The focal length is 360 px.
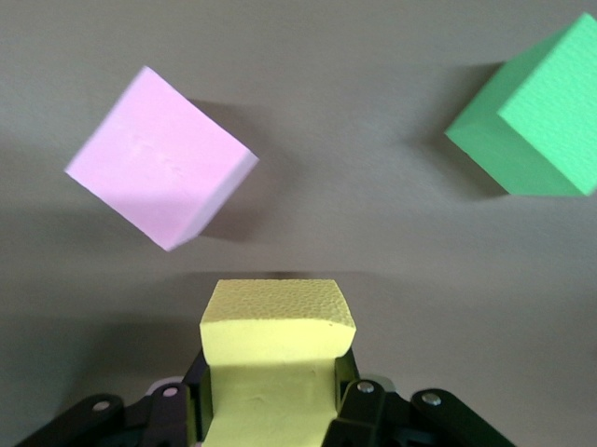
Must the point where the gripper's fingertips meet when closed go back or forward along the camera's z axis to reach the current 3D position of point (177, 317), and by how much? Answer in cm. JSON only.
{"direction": "forward", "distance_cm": 7.1}

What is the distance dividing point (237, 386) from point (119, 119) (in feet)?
0.420

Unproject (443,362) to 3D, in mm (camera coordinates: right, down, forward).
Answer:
(97, 93, 243)

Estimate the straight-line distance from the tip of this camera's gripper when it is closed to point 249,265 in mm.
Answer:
80

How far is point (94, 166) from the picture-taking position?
16.6 centimetres

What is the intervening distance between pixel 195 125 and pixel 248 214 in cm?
7.7

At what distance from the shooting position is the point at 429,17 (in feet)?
0.721

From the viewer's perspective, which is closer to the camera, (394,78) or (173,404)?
(173,404)

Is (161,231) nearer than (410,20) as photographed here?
Yes

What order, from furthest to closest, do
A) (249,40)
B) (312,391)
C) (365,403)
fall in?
(249,40)
(312,391)
(365,403)

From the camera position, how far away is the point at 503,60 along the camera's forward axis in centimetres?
22.4

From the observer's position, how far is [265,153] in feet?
0.743

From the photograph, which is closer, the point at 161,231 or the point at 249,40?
the point at 161,231

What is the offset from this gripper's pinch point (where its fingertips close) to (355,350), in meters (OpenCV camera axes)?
(0.048, 0.024, 0.077)

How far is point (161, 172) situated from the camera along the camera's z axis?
16.7 cm

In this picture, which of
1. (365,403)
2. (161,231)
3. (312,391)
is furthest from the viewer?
(161,231)

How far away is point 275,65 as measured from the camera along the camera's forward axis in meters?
0.221

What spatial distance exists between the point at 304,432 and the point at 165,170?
12.6 centimetres

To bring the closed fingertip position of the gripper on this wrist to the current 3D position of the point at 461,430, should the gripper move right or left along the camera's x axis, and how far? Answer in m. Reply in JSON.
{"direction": "right", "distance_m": 0.052}

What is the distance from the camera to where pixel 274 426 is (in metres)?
0.134

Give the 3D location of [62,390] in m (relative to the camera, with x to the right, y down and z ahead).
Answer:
(-0.159, 0.111, 0.238)

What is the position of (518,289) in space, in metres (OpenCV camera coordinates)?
(0.145, 0.043, 0.238)

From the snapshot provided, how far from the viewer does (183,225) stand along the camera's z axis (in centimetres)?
17.0

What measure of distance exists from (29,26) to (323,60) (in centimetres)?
17.8

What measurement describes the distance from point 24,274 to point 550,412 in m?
0.365

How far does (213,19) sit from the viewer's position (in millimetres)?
217

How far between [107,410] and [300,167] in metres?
0.164
